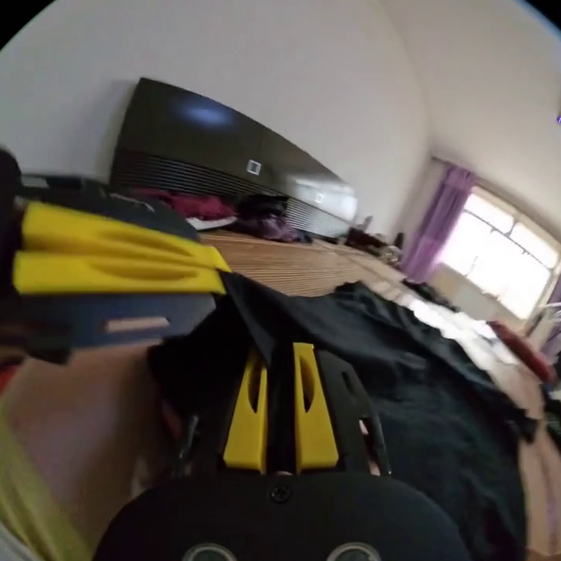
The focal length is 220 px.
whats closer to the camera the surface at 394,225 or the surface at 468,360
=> Comparing how far the surface at 394,225 and the surface at 468,360 are from the camera, the nearer is the surface at 468,360.
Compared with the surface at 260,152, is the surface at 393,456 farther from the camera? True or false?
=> False
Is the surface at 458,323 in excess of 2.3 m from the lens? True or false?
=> False
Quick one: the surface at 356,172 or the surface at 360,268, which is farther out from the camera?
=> Between the surface at 360,268 and the surface at 356,172, the object deeper in the scene is the surface at 356,172.
